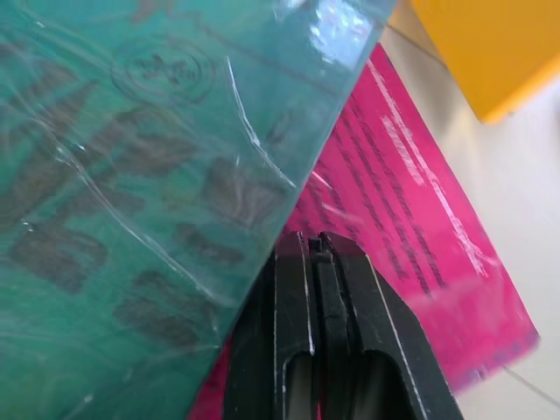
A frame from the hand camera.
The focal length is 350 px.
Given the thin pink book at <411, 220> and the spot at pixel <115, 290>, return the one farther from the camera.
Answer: the thin pink book at <411, 220>
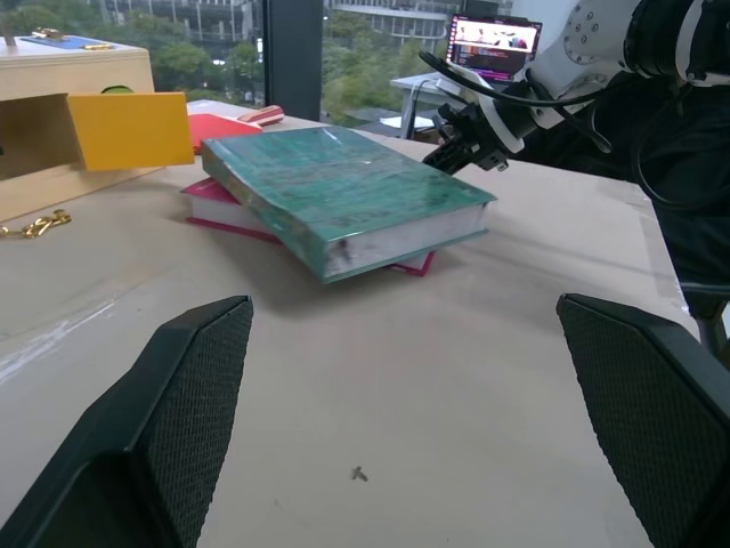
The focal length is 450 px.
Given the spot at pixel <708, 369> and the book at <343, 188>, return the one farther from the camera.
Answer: the book at <343, 188>
